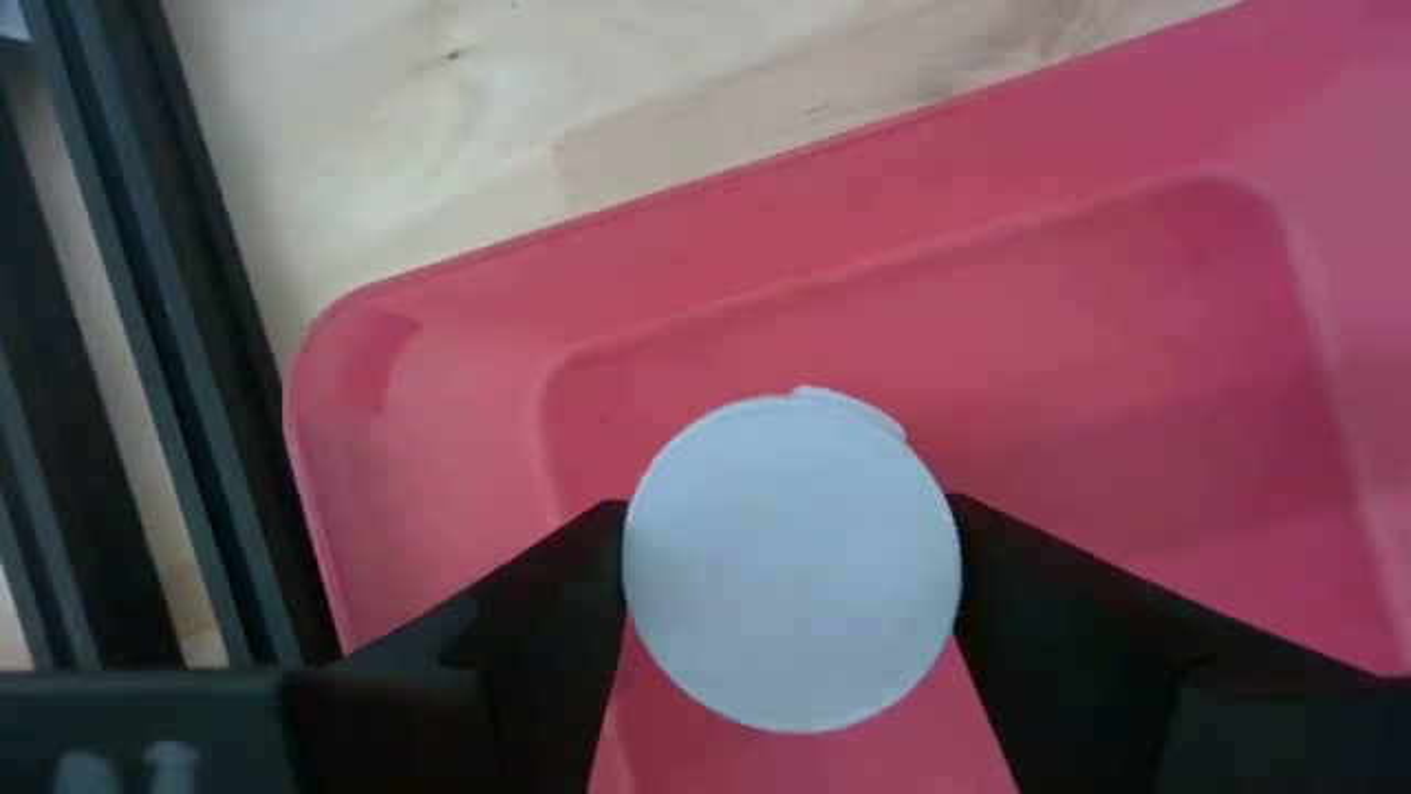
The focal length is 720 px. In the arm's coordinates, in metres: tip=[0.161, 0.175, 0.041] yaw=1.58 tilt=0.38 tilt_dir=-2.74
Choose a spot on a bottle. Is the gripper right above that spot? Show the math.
Bottle: at (788, 559)
Going straight down, the gripper lands at: (777, 528)
Offset right in the image ~ 0.002 m
Offset up in the image ~ -0.002 m
Image right, in the arm's axes = (cos(yaw), sin(yaw)) = (cos(1.58), sin(1.58)) = (-0.009, 1.000)
Image up, in the arm's axes = (-sin(yaw), cos(yaw)) = (-1.000, -0.009)
Move = offset right * image right + offset up * image up = 0.002 * (-0.009, 1.000) + (-0.002) * (-1.000, -0.009) = (0.002, 0.002) m
New position = tip + move = (0.161, 0.175) + (0.002, 0.002) = (0.163, 0.177) m
Distance to move = sqrt(0.002**2 + 0.002**2) = 0.003 m
Lined up (within 0.02 m)? 0.003 < 0.02, so yes
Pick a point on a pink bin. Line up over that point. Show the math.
Pink bin: at (1147, 287)
Going straight down, the gripper lands at: (777, 528)
Offset right in the image ~ 0.074 m
Offset up in the image ~ 0.043 m
Image right, in the arm's axes = (cos(yaw), sin(yaw)) = (cos(1.58), sin(1.58)) = (-0.009, 1.000)
Image up, in the arm's axes = (-sin(yaw), cos(yaw)) = (-1.000, -0.009)
Move = offset right * image right + offset up * image up = 0.074 * (-0.009, 1.000) + 0.043 * (-1.000, -0.009) = (-0.044, 0.074) m
New position = tip + move = (0.161, 0.175) + (-0.044, 0.074) = (0.117, 0.249) m
Distance to move = sqrt((-0.044)**2 + 0.074**2) = 0.086 m
Lined up already (within 0.02 m)? 0.086 >= 0.02, so no
